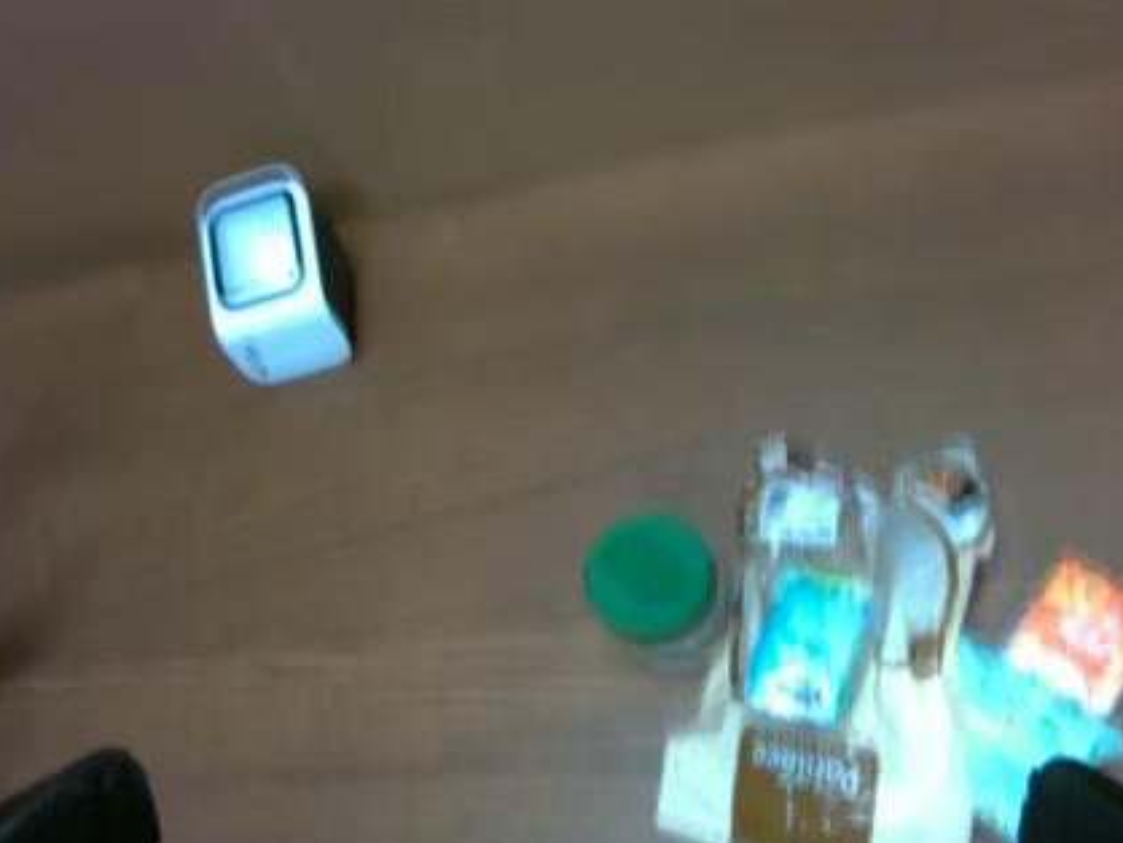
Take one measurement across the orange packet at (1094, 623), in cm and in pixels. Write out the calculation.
Real span ~ 6.2 cm
Edge pixels: (1058, 685), (1121, 579)
Span in pixels = sqrt((1121 - 1058)**2 + (685 - 579)**2) = 123 px
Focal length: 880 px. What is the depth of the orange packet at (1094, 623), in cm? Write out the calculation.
Depth = focal length * real span / span in pixels = 880 * 6.2 / 123 = 44.4 cm
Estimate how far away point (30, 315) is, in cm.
80.1
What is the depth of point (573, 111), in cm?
65.3
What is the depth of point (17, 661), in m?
0.625
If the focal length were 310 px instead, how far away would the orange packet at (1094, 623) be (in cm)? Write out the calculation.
Depth = focal length * real span / span in pixels = 310 * 6.2 / 123 = 15.6 cm
